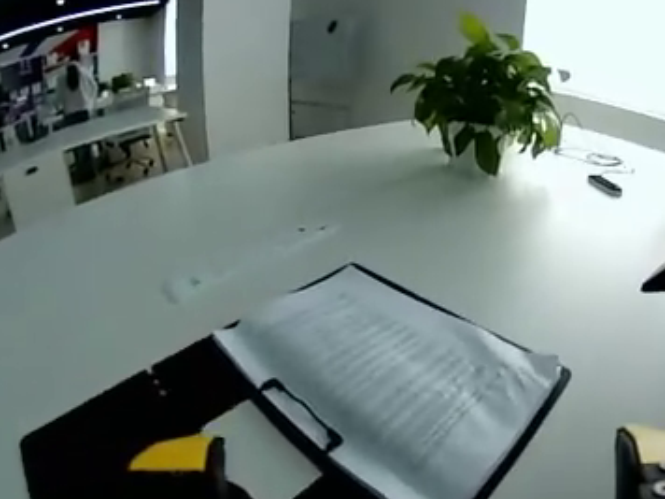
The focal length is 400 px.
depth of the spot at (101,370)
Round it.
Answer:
Maybe 15in.
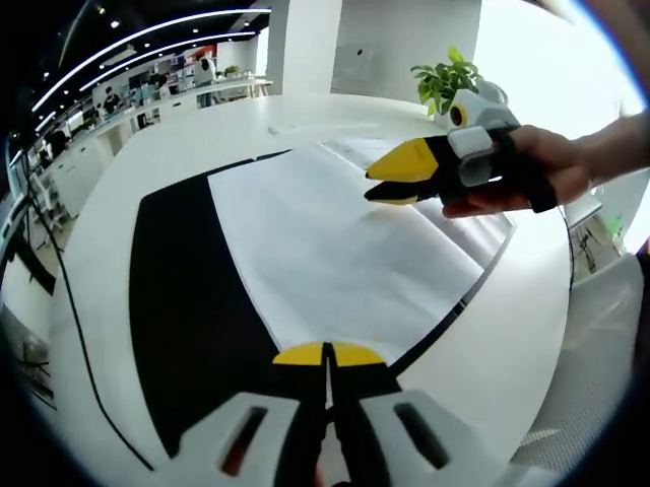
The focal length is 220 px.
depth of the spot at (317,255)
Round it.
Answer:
Maybe 7in.
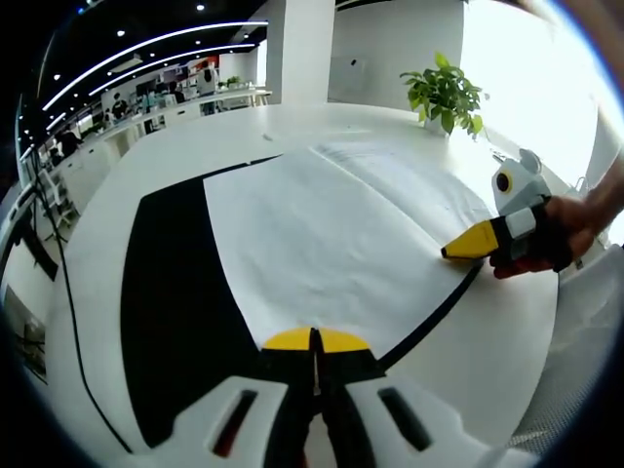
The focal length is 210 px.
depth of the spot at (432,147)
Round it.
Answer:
Maybe 19in.
